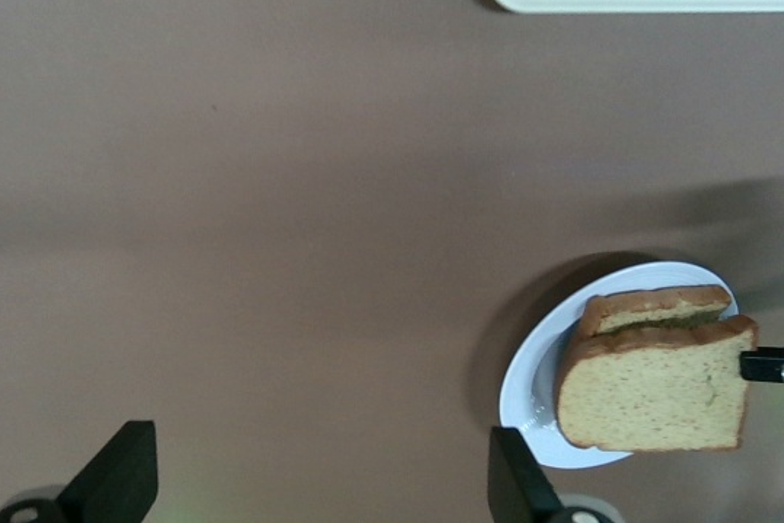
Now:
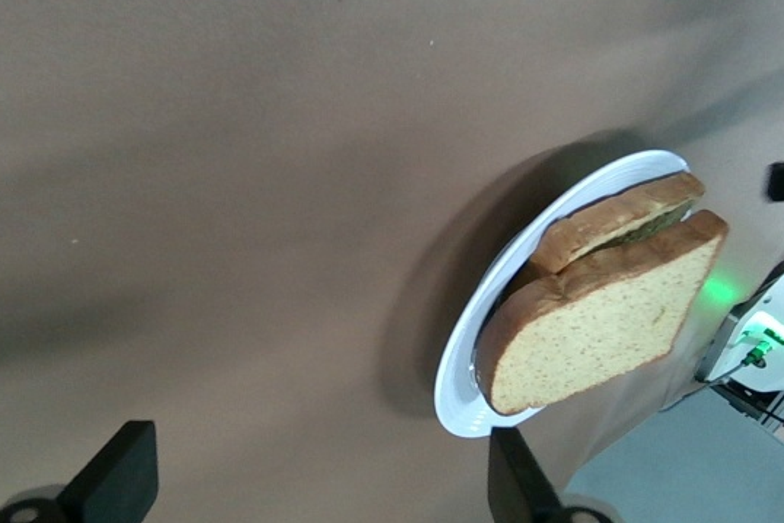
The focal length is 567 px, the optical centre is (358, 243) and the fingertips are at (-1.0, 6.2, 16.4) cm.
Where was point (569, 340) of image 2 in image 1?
[620, 389]
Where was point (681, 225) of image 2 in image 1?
[718, 322]
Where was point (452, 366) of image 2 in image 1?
[517, 383]
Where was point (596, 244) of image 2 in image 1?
[628, 318]
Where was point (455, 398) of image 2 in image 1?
[520, 412]
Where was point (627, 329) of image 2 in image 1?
[677, 400]
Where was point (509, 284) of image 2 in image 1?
[564, 339]
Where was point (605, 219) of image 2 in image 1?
[635, 302]
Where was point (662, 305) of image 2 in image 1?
[712, 387]
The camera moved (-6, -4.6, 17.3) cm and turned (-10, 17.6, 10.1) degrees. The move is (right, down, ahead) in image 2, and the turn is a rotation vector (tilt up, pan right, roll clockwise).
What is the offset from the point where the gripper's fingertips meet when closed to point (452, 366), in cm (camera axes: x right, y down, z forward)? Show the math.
Same point in image 1: (517, 383)
Lens distortion: small
Without the rotation = (517, 383) rotated by (10, -17.6, -10.1) degrees = (350, 265)
Disparity in x = 350 − 452 = -102 px
Pixels from centre = 350 − 358 = -8 px
Depth = (focal length × move right − pixels from centre × move ahead) ÷ disparity = (567 × (-6) − (-8) × 17.3) ÷ (-102) = (-3402 − (-138.4)) ÷ (-102) = -3263.6 ÷ (-102) = 32.0 cm
Right of the camera = (x − centre x) × depth ÷ focal length = (452 − 358) × 32.0 ÷ 567 = 5.3 cm
Down from the camera = (y − centre y) × depth ÷ focal length = (366 − 243) × 32.0 ÷ 567 = 6.9 cm
Offset = (right, down, depth) − fingertips = (5.3, 6.9, 32.0) − (-1.0, 6.2, 16.4) = (6.3, 0.7, 15.6) cm
Would closing now pinch that exact spot? no
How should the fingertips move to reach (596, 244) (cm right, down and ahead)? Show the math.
Same point in image 1: (628, 318)
Lens distortion: small
Without the rotation = (628, 318) rotated by (10, -17.6, -10.1) degrees = (436, 187)
Disparity in x = 436 − 596 = -160 px
Pixels from centre = 436 − 358 = 78 px
Depth = (focal length × move right − pixels from centre × move ahead) ÷ disparity = (567 × (-6) − 78 × 17.3) ÷ (-160) = (-3402 − 1349.4) ÷ (-160) = -4751.4 ÷ (-160) = 29.7 cm
Right of the camera = (x − centre x) × depth ÷ focal length = (596 − 358) × 29.7 ÷ 567 = 12.5 cm
Down from the camera = (y − centre y) × depth ÷ focal length = (244 − 243) × 29.7 ÷ 567 = 0.1 cm
Offset = (right, down, depth) − fingertips = (12.5, 0.1, 29.7) − (-1.0, 6.2, 16.4) = (13.5, -6.1, 13.3) cm
Would closing now pinch that exact spot? no
